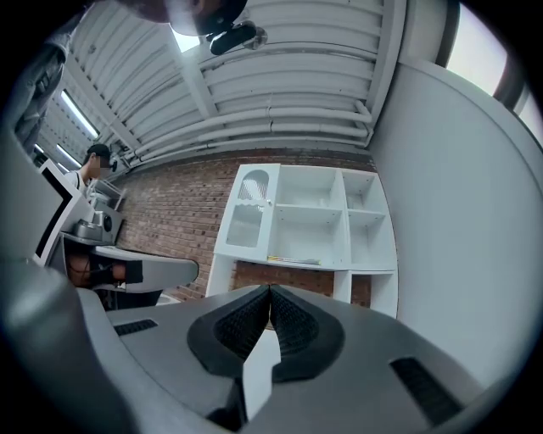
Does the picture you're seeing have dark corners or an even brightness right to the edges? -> Dark corners
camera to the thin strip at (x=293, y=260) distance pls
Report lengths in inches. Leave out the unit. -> 23.3
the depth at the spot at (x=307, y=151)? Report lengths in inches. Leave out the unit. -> 52.5
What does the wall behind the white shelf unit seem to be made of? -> Brick
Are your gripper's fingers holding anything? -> No, nothing visible
